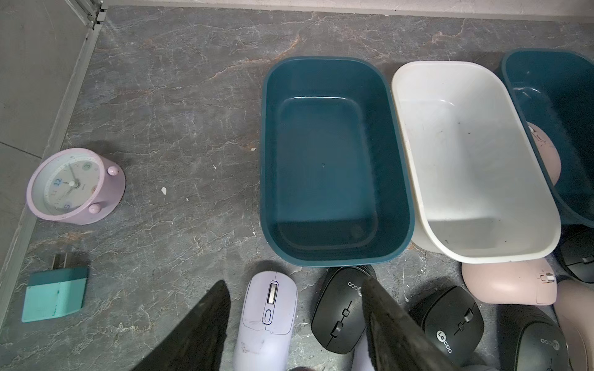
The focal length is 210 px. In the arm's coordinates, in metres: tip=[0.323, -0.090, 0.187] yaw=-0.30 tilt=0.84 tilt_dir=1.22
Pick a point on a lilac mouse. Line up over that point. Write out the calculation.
Lilac mouse: at (269, 311)
Going straight down, the gripper lands at: (289, 275)
Error right in the image: about -0.021 m
Error up in the image: about -0.031 m
Image right, in the arm's axes = (cos(yaw), sin(yaw)) = (cos(-0.30), sin(-0.30)) = (0.955, -0.296)
Image up, in the arm's axes = (-sin(yaw), cos(yaw)) = (0.296, 0.955)
Move = error right * image right + error up * image up = -0.021 * (0.955, -0.296) + (-0.031) * (0.296, 0.955) = (-0.029, -0.023) m
New position = tip + move = (0.323, -0.090) + (-0.029, -0.023) = (0.294, -0.113) m
Length of the move = sqrt((-0.029)^2 + (-0.023)^2) = 0.037 m
Lined up to begin with (within 0.02 m)? 0.037 >= 0.02, so no
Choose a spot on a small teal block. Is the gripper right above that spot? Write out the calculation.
Small teal block: at (54, 294)
Going straight down, the gripper lands at: (289, 275)
Error right in the image: about -0.245 m
Error up in the image: about -0.014 m
Image right, in the arm's axes = (cos(yaw), sin(yaw)) = (cos(-0.30), sin(-0.30)) = (0.955, -0.296)
Image up, in the arm's axes = (-sin(yaw), cos(yaw)) = (0.296, 0.955)
Move = error right * image right + error up * image up = -0.245 * (0.955, -0.296) + (-0.014) * (0.296, 0.955) = (-0.238, 0.059) m
New position = tip + move = (0.323, -0.090) + (-0.238, 0.059) = (0.085, -0.031) m
Length of the move = sqrt((-0.238)^2 + 0.059^2) = 0.245 m
Lined up (within 0.02 m)? 0.245 >= 0.02, so no
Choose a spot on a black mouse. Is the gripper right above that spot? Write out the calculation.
Black mouse: at (446, 314)
Going straight down, the gripper lands at: (289, 275)
Error right in the image: about 0.174 m
Error up in the image: about -0.039 m
Image right, in the arm's axes = (cos(yaw), sin(yaw)) = (cos(-0.30), sin(-0.30)) = (0.955, -0.296)
Image up, in the arm's axes = (-sin(yaw), cos(yaw)) = (0.296, 0.955)
Move = error right * image right + error up * image up = 0.174 * (0.955, -0.296) + (-0.039) * (0.296, 0.955) = (0.155, -0.089) m
New position = tip + move = (0.323, -0.090) + (0.155, -0.089) = (0.478, -0.179) m
Length of the move = sqrt(0.155^2 + (-0.089)^2) = 0.179 m
Lined up (within 0.02 m)? 0.179 >= 0.02, so no
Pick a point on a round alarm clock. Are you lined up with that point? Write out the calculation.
Round alarm clock: at (77, 184)
Going straight down, the gripper lands at: (289, 275)
Error right in the image: about -0.259 m
Error up in the image: about 0.098 m
Image right, in the arm's axes = (cos(yaw), sin(yaw)) = (cos(-0.30), sin(-0.30)) = (0.955, -0.296)
Image up, in the arm's axes = (-sin(yaw), cos(yaw)) = (0.296, 0.955)
Move = error right * image right + error up * image up = -0.259 * (0.955, -0.296) + 0.098 * (0.296, 0.955) = (-0.218, 0.170) m
New position = tip + move = (0.323, -0.090) + (-0.218, 0.170) = (0.105, 0.080) m
Length of the move = sqrt((-0.218)^2 + 0.170^2) = 0.276 m
Lined up (within 0.02 m)? 0.276 >= 0.02, so no
